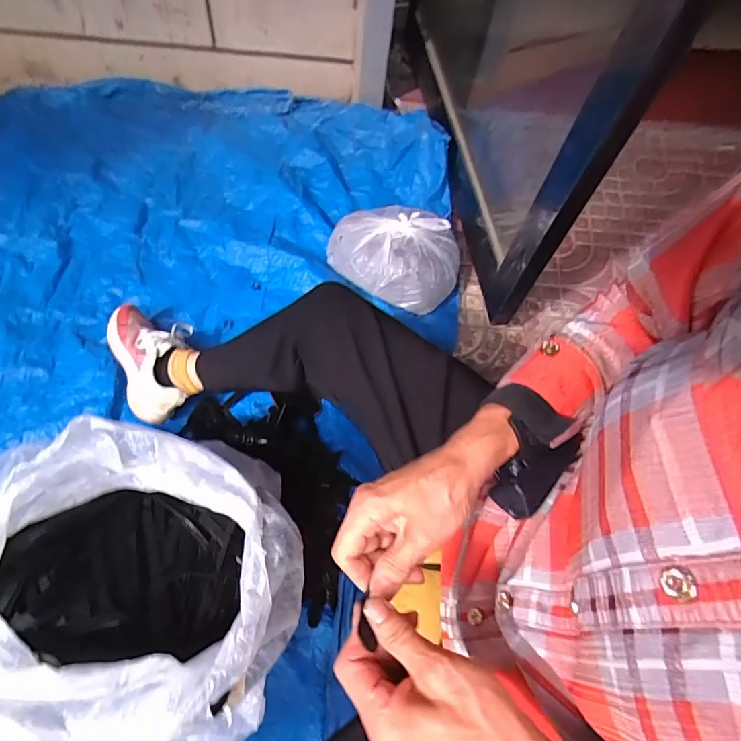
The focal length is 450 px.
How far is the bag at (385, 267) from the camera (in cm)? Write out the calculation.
Edges: (326, 259), (460, 259)
Actual size ≈ 27.7 cm
Apparent size = 460 − 326 = 134 px
Distance from the camera = focal length × actual size / apparent size = 450 × 27.7 / 134 = 93.0 cm
